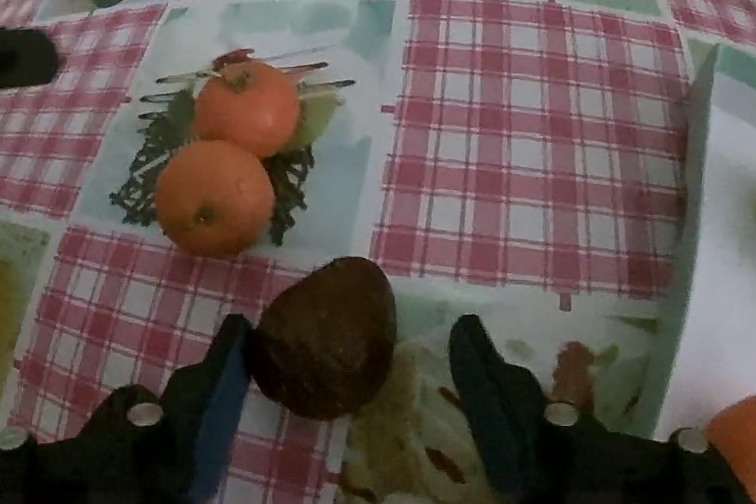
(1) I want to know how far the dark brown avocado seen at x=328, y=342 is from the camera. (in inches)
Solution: About 4.2 inches from the camera.
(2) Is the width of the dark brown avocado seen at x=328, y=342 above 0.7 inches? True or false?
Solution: true
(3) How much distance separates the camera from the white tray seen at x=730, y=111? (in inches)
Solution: It's about 5.5 inches away.
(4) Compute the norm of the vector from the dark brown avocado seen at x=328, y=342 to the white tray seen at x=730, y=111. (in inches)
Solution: About 7.0 inches apart.
